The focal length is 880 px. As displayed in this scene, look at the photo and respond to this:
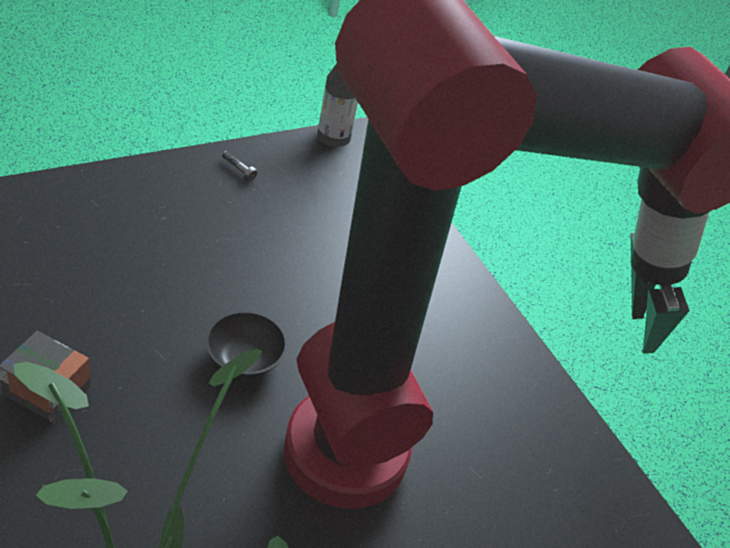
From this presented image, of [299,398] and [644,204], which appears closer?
[644,204]

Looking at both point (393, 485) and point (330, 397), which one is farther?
point (393, 485)

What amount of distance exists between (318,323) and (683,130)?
0.480 metres

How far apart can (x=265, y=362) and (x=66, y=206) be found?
33.4 centimetres

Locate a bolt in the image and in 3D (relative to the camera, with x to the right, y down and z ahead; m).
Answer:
(241, 167), at (-0.163, -0.140, 1.166)

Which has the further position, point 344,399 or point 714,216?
point 714,216

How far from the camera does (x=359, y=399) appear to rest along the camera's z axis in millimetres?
767

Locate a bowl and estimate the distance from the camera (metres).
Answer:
[245,337], 0.979 metres

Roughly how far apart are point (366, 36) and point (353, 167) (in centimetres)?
67.0

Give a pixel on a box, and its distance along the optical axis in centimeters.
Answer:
(50, 358), 86.4 centimeters

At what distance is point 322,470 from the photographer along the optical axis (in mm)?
843

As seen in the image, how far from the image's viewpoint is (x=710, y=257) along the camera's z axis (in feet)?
7.243

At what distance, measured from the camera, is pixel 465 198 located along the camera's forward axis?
7.217 feet

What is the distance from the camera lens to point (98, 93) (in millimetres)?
2236

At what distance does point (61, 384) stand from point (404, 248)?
0.836ft

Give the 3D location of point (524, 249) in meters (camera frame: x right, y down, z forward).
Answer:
(0.379, -0.058, 2.104)

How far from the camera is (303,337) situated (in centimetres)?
99.9

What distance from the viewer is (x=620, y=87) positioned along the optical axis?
63.8cm

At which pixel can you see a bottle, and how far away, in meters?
(337, 111), 1.211 meters

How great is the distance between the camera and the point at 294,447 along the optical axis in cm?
85.6

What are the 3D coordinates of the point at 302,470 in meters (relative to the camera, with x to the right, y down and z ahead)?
(-0.060, 0.188, 0.843)
